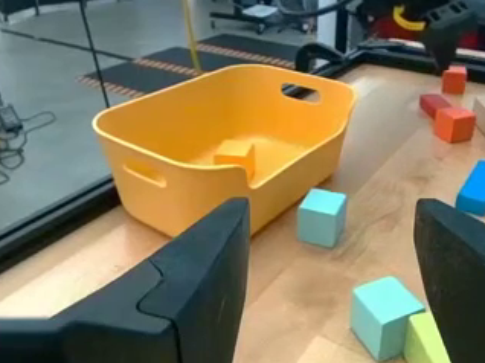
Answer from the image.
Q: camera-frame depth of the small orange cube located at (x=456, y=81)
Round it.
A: Around 66 cm.
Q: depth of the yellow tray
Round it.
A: Around 44 cm.
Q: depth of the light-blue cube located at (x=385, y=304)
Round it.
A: Around 28 cm.
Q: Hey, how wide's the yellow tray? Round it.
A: Around 21 cm.
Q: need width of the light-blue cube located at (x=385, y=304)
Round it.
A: Around 4 cm.
